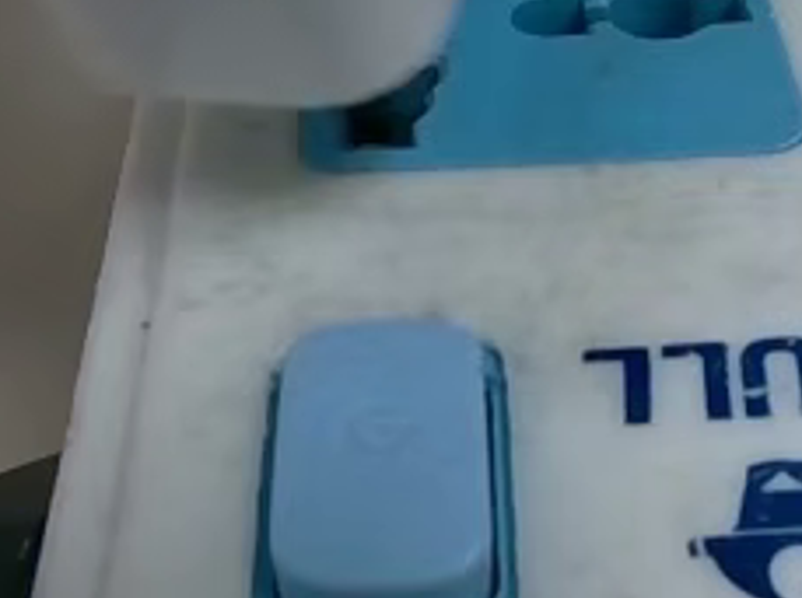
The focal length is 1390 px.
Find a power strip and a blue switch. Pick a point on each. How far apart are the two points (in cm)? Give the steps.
Power strip: pixel (583, 473), depth ~ 6.9 cm
Blue switch: pixel (390, 480), depth ~ 6.8 cm
Gap across the image ~ 1.0 cm
Depth gap = 6.9 - 6.8 = 0.1 cm
Straight-line distance = sqrt(gap across the image**2 + depth gap**2) = sqrt(1.0**2 + 0.1**2) = 1.0 cm
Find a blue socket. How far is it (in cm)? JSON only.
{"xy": [639, 50], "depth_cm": 9.2}
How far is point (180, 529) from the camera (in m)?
0.07
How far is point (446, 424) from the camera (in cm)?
6.9
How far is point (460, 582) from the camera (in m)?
0.06
